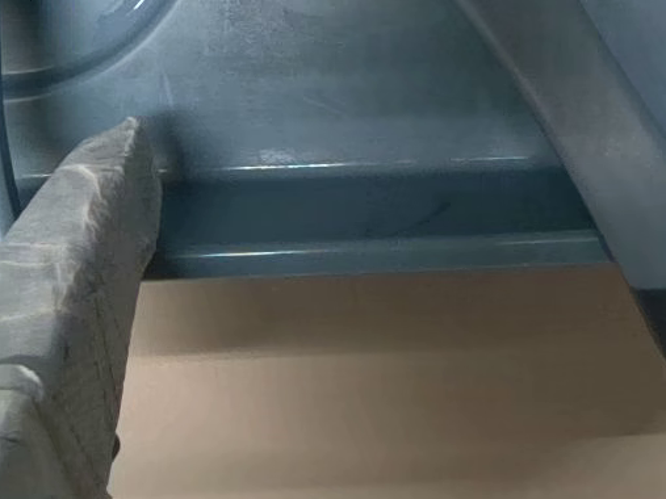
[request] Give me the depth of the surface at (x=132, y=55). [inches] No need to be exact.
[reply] 5
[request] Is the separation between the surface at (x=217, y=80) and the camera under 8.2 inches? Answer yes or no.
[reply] yes
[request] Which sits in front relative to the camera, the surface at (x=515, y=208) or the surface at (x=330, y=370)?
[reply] surface at (x=515, y=208)
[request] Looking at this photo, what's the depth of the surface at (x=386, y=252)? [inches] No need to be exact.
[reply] 5
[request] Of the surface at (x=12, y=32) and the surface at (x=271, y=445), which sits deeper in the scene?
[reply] surface at (x=271, y=445)
